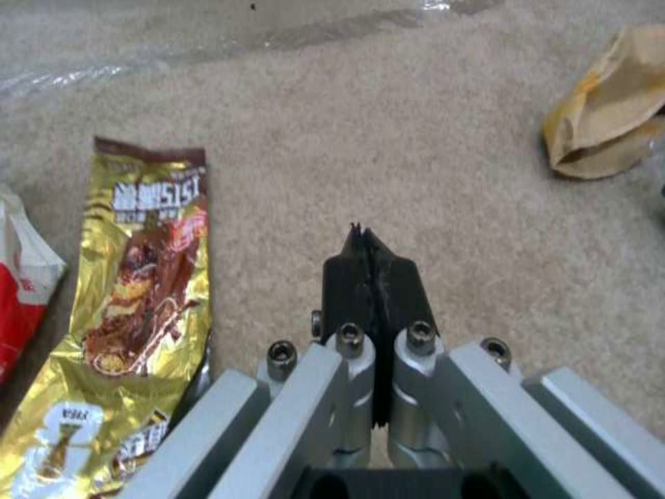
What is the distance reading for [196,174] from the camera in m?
0.248

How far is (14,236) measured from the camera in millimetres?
173

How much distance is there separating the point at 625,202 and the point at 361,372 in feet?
1.005

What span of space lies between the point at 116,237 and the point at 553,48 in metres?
0.502

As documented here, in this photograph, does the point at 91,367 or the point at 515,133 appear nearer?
the point at 91,367

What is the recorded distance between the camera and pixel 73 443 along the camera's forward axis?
14.1cm

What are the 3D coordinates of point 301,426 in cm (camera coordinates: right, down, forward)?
(-0.6, 2.5, 6.3)

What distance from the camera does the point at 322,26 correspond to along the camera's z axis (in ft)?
1.324

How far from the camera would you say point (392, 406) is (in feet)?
0.318

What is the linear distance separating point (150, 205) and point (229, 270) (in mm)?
68

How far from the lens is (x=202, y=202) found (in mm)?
234

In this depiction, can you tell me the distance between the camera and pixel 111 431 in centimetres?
14.4

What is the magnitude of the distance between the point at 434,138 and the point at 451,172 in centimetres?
3.7

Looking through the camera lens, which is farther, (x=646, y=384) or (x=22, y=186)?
(x=22, y=186)

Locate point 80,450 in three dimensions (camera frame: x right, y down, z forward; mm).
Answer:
(-106, 62, 139)

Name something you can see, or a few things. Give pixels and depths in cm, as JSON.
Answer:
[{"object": "gold snack wrapper", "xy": [143, 290], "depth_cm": 19.0}]

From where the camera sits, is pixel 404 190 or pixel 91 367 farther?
pixel 404 190

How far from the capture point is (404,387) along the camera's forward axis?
91 millimetres
